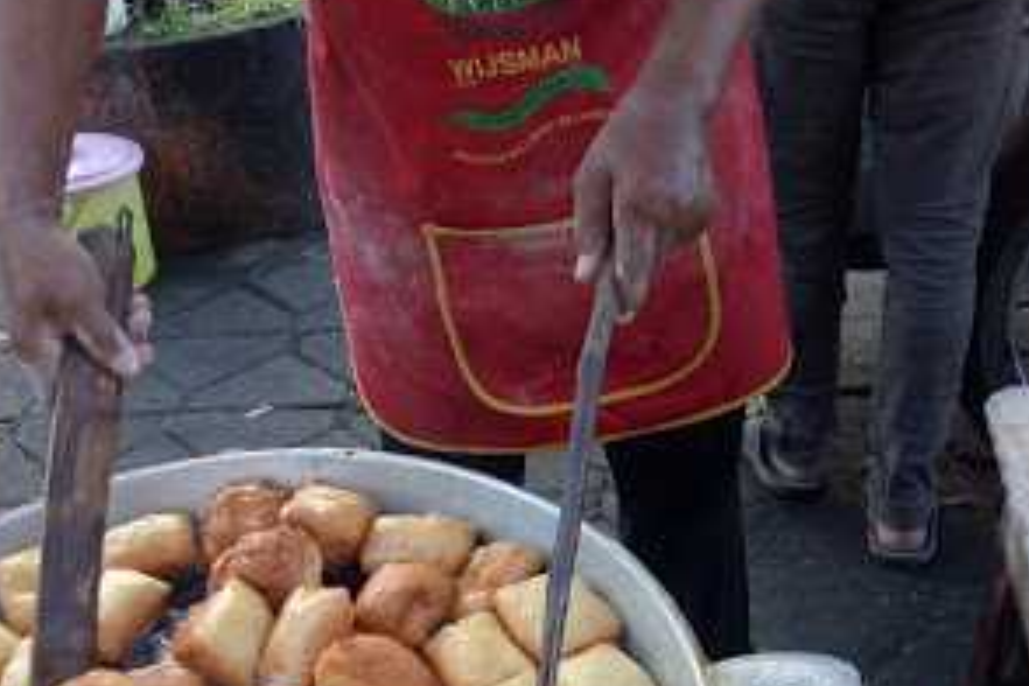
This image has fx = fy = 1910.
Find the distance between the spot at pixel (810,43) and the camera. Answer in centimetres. Close to 161.4 cm.
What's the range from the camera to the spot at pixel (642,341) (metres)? I'd say 1.245 m.
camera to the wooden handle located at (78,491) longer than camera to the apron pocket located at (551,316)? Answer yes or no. no
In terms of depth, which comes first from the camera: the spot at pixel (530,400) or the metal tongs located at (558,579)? The nearer one is the metal tongs located at (558,579).
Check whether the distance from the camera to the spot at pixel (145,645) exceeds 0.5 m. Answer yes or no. yes
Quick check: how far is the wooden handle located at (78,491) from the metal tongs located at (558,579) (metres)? approx 0.275 m
